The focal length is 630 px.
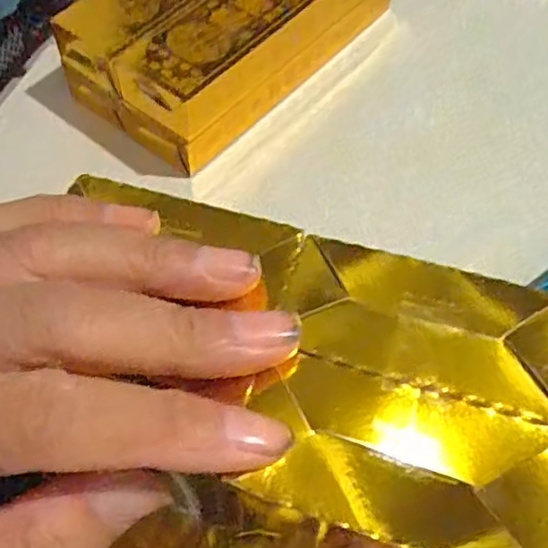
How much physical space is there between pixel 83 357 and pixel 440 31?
0.518m

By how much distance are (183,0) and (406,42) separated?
19.7 centimetres

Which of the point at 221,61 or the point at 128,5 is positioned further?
the point at 128,5

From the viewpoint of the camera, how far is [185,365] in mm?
136

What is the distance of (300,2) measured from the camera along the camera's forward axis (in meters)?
0.482

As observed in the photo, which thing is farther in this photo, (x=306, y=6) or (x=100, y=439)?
(x=306, y=6)

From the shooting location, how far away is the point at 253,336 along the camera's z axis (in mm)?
141

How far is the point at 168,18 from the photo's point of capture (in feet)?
1.527

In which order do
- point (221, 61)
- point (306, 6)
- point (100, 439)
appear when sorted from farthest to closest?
1. point (306, 6)
2. point (221, 61)
3. point (100, 439)

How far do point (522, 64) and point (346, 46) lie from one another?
0.467ft

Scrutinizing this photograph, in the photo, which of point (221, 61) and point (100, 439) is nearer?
point (100, 439)

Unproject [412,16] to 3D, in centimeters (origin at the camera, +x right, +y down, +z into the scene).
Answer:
(11.7, -22.1, 56.8)

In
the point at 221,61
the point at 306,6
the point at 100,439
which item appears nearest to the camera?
the point at 100,439

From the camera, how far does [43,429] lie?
119mm

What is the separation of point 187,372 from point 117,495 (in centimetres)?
3.3

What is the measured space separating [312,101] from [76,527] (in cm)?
43.8

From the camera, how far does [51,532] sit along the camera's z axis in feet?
0.449

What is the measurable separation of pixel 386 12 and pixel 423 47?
0.054 meters

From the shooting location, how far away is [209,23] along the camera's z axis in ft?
1.529

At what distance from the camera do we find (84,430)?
12.1 cm

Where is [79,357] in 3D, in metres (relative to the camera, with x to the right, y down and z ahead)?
(-0.040, 0.017, 0.127)

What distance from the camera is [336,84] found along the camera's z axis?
0.535m

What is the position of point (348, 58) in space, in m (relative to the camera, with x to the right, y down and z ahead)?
(0.061, -0.182, 0.553)
